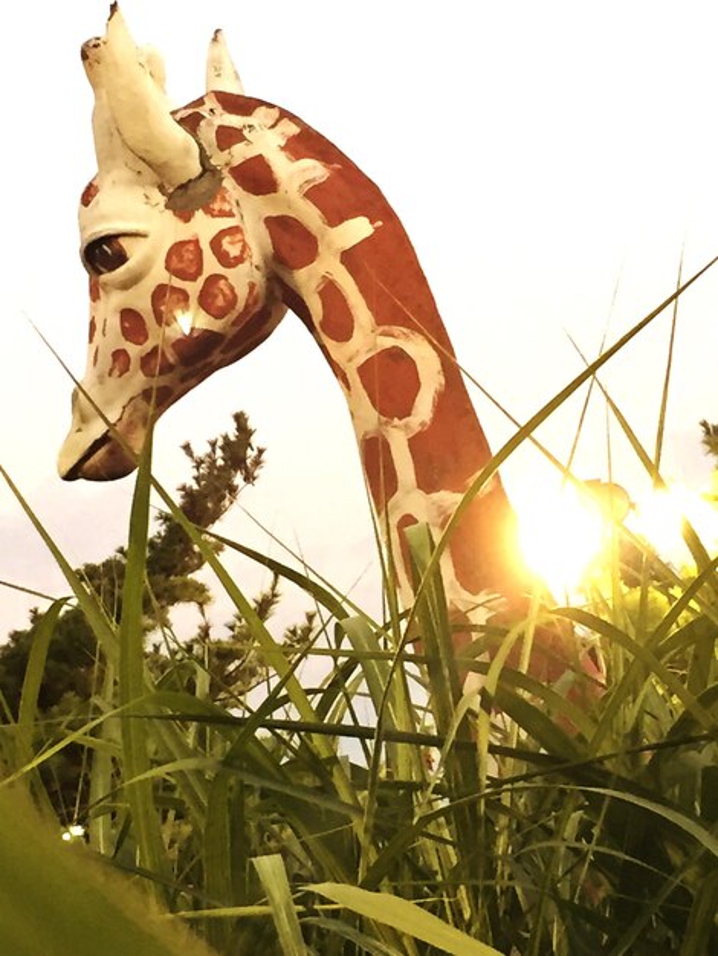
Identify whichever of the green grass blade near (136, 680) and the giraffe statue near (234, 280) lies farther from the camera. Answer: the giraffe statue
